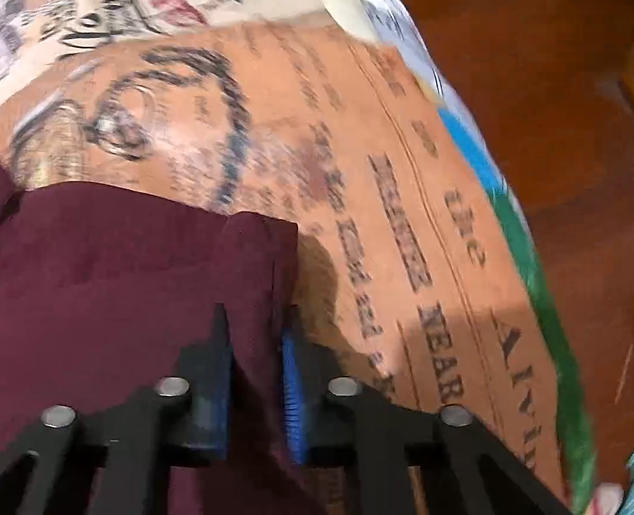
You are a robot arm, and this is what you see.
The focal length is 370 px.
What depth does the camera see pixel x=0, y=290 at? In cm, please. Answer: 14.2 cm
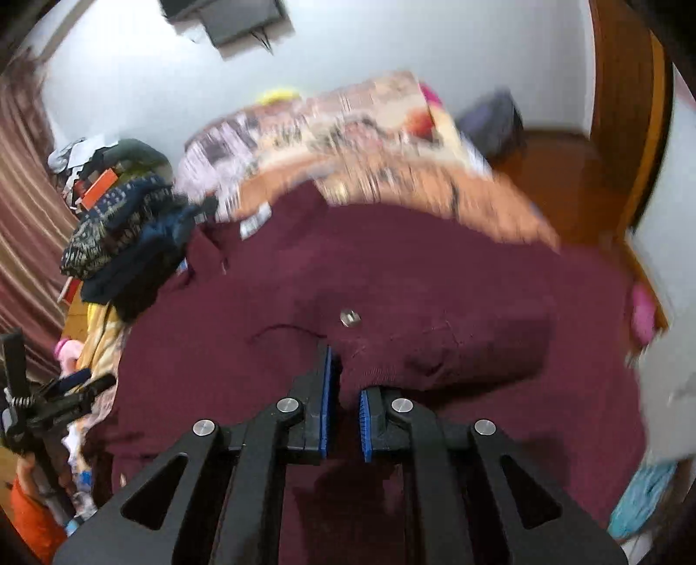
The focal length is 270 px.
What depth does the camera see pixel x=261, y=313 at? In cm, please. Answer: 18.6 cm
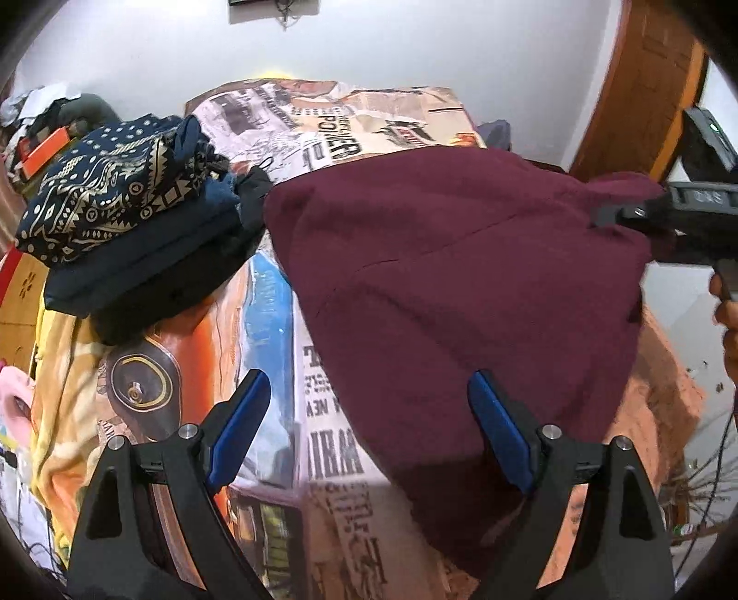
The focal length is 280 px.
What depth does the camera see pixel x=504, y=89 at? In cm, please. Answer: 121.0 cm
